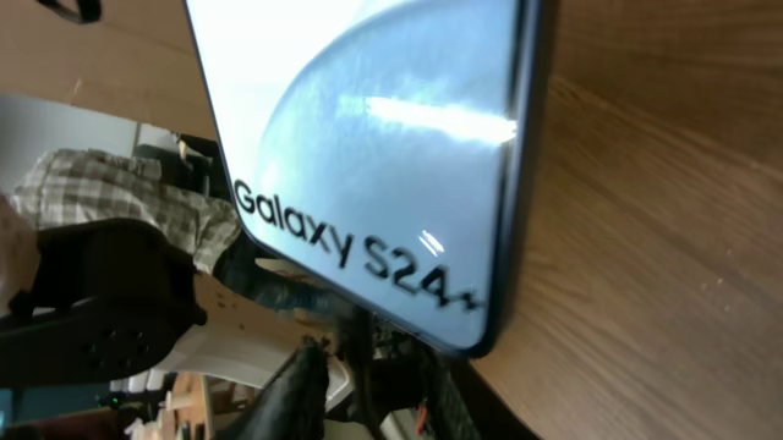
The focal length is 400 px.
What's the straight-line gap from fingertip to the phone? 6.4 centimeters
